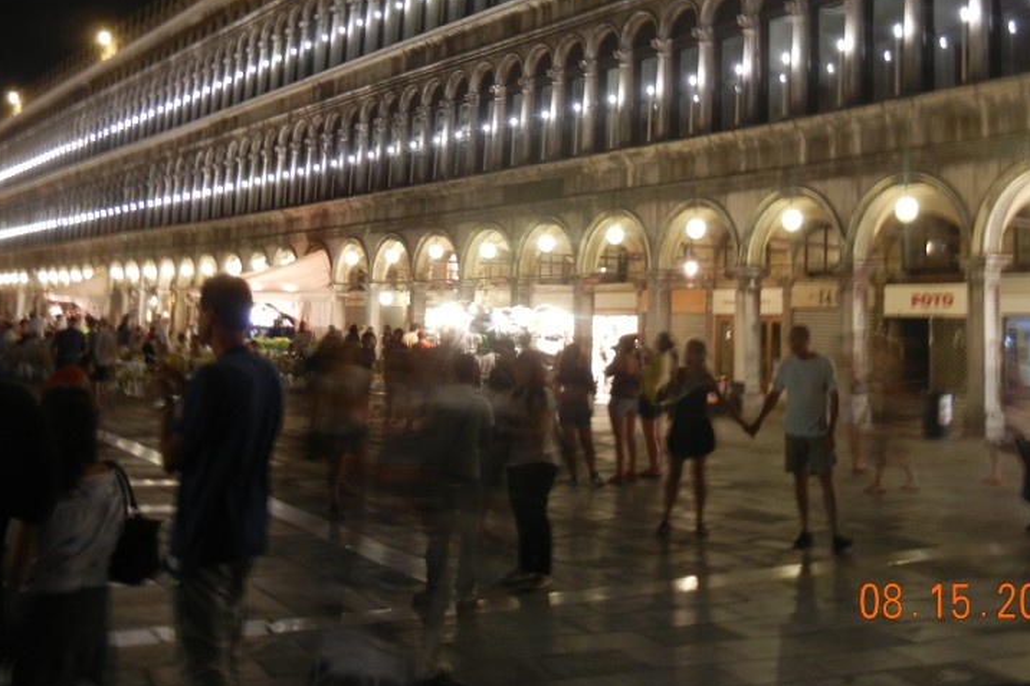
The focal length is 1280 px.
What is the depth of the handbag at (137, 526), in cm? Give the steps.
Edge pixels: (117, 461), (119, 585)
Real span ≈ 36.7 cm
Span in pixels = √((119 − 117)² + (585 − 461)²) = 124 px
Distance from the camera = focal length × real span / span in pixels = 1280 × 36.7 / 124 = 378.8 cm
